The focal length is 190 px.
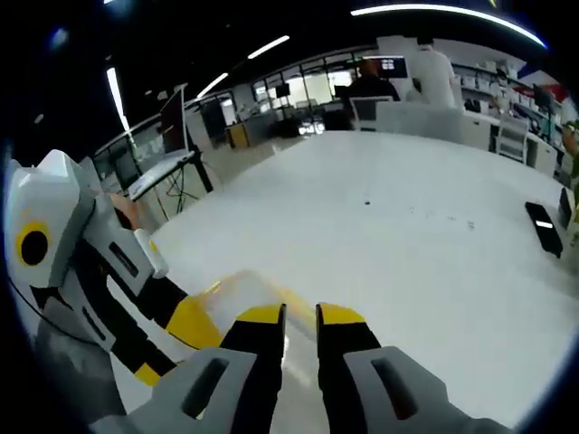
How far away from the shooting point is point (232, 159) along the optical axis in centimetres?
425.6

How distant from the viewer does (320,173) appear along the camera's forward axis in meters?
0.513

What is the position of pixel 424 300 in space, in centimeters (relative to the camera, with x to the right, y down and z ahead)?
(14.9, 9.5, 17.4)

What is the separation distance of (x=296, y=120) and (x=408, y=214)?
500.4 cm

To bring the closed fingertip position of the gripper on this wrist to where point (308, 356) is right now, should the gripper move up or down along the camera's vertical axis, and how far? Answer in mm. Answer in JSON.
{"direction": "down", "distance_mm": 86}

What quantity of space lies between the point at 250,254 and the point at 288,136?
16.063 feet

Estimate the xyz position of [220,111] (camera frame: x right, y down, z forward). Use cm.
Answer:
(-225.5, -317.8, 464.3)

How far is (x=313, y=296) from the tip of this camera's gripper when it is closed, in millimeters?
105

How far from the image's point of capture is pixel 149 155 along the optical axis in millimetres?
3927

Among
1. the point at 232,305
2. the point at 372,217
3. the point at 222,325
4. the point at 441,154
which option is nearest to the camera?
the point at 222,325

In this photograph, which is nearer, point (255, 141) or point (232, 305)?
point (232, 305)

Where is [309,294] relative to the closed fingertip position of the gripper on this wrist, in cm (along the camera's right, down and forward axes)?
(0.4, 3.8, 10.0)

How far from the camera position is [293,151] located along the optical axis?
75.7cm

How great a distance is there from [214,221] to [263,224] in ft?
0.479

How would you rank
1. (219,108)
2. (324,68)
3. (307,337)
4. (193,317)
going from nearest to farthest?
(193,317) → (307,337) → (324,68) → (219,108)

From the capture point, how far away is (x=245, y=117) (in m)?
4.945

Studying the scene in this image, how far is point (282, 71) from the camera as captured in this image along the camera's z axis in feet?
14.541

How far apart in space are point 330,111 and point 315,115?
0.614 meters

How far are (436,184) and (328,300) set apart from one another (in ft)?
1.181

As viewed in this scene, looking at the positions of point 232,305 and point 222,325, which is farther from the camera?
point 232,305

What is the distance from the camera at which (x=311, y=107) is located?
4438mm

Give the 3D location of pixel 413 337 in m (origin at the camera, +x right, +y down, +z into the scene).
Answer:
(0.122, 0.123, 0.145)

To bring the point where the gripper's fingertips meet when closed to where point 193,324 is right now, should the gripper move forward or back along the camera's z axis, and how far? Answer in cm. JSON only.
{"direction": "back", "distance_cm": 4.7}

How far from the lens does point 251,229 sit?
1.217ft

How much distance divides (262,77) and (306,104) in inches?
68.55

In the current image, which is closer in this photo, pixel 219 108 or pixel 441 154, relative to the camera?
pixel 441 154

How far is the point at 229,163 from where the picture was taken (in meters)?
4.080
